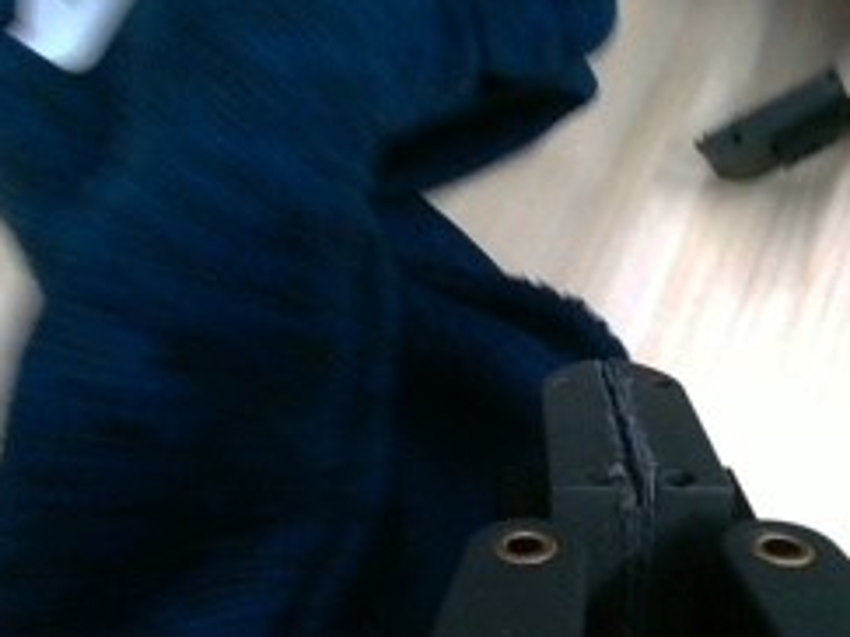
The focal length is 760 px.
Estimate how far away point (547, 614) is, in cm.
6.0
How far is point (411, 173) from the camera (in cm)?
20.5
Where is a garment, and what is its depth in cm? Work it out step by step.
Location: (232, 362)
Opposite edges: (16, 389), (612, 337)
Size in the image = √((612 − 16)² + (389 − 337)²) = 598 px
Physical size ≈ 13.5 cm
Distance = focal length × physical size / size in the image = 760 × 13.5 / 598 = 17.2 cm
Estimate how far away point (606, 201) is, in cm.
21.9
